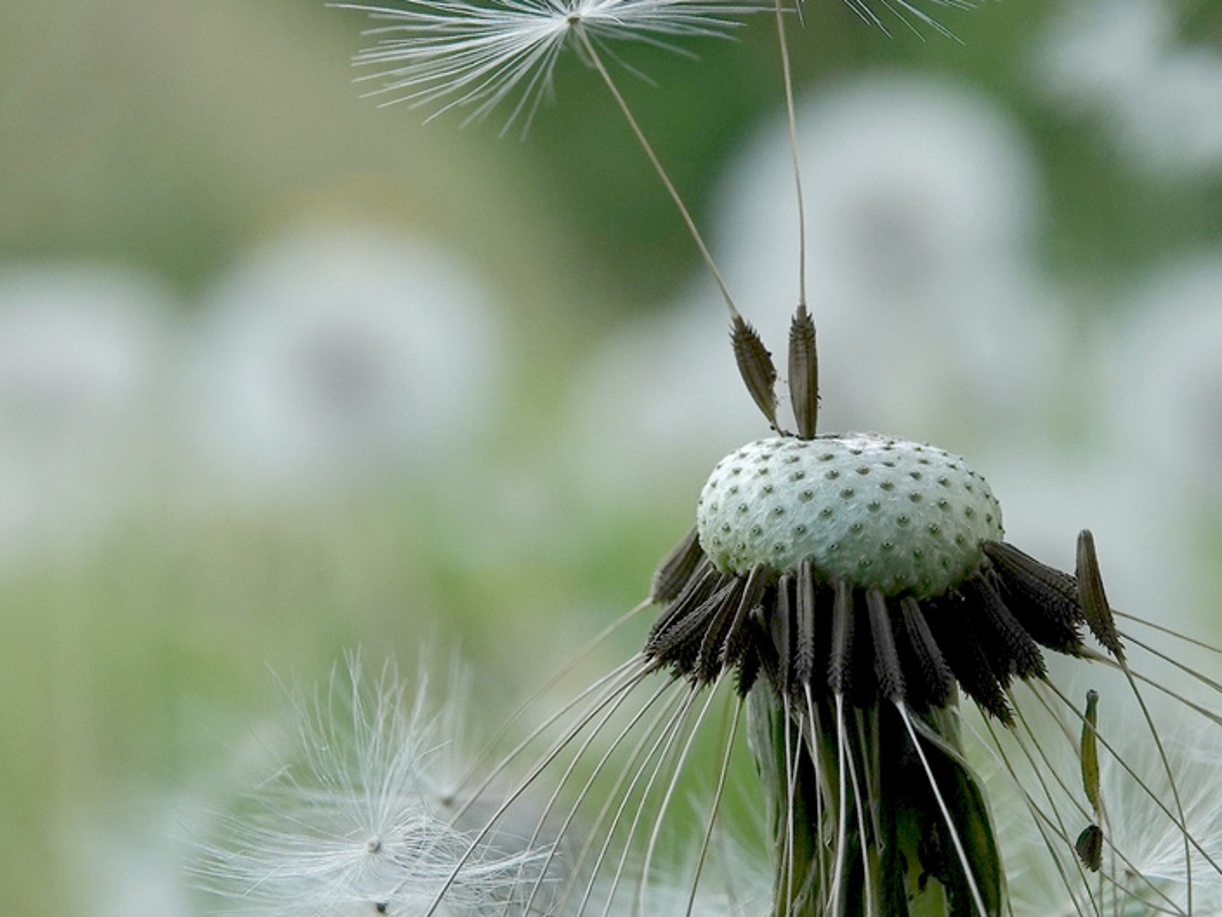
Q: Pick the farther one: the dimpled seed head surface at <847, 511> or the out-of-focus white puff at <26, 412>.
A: out-of-focus white puff
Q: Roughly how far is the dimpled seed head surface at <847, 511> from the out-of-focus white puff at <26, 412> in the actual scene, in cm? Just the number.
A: 25.7
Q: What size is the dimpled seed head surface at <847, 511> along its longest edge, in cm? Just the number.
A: 1.1
